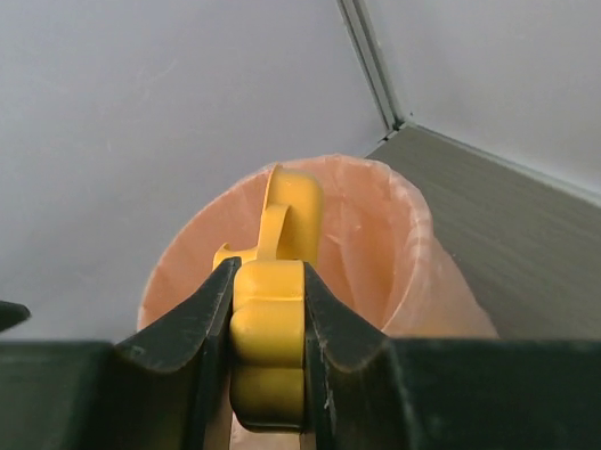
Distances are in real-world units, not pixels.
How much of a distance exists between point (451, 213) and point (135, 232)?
1.602ft

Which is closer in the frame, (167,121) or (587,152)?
(587,152)

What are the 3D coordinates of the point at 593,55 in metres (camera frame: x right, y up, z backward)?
(0.286, 0.166, -0.450)

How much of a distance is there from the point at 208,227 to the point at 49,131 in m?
0.333

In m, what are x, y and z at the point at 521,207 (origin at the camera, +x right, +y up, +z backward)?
(0.281, 0.022, -0.585)

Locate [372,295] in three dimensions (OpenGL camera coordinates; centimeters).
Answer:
(7.2, -7.1, -45.8)

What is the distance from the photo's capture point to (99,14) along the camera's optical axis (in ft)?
1.836

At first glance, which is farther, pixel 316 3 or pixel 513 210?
pixel 316 3

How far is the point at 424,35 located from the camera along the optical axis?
0.638 meters

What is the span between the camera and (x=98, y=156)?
640 mm

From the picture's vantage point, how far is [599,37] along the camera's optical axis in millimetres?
433

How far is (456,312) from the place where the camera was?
1.060 feet

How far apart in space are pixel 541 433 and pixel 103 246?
0.754 metres

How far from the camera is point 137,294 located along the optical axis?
0.778m

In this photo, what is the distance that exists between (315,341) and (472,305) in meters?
0.298

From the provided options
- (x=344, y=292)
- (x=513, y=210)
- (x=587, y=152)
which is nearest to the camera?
(x=344, y=292)

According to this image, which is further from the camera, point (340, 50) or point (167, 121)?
point (340, 50)

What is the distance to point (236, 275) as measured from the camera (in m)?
0.132

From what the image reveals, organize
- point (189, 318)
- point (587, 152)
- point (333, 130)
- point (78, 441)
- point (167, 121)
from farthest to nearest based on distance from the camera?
point (333, 130)
point (167, 121)
point (587, 152)
point (189, 318)
point (78, 441)

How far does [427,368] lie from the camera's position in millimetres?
34

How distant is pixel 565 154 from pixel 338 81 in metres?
0.371

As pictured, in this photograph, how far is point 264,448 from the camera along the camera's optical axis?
10.68 inches

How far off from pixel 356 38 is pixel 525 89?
29.9 centimetres
